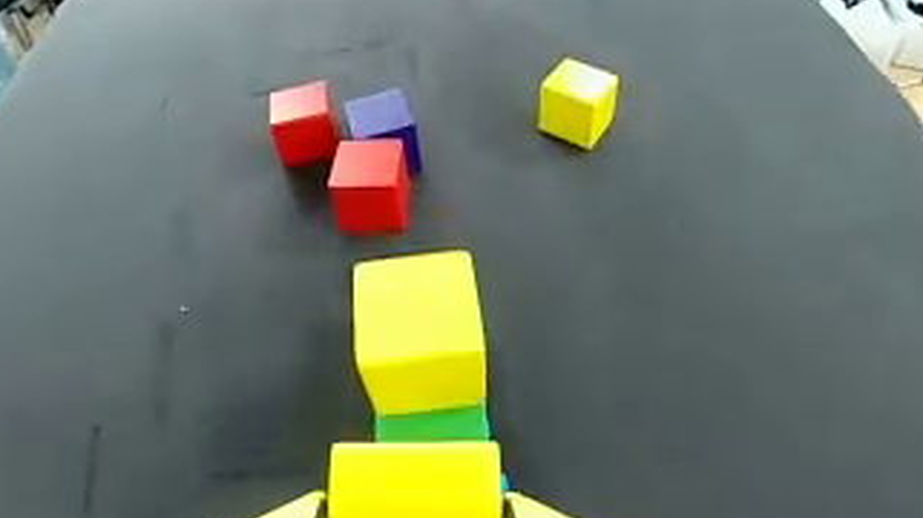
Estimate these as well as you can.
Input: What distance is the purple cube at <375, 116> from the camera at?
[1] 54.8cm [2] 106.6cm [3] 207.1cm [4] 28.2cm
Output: [4] 28.2cm
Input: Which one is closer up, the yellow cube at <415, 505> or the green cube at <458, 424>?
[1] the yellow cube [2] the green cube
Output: [1] the yellow cube
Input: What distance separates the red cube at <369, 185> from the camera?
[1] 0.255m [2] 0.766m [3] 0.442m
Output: [1] 0.255m
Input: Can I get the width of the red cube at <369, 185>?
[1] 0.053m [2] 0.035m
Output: [2] 0.035m
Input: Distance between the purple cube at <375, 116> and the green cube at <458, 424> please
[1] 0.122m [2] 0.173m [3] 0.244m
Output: [2] 0.173m
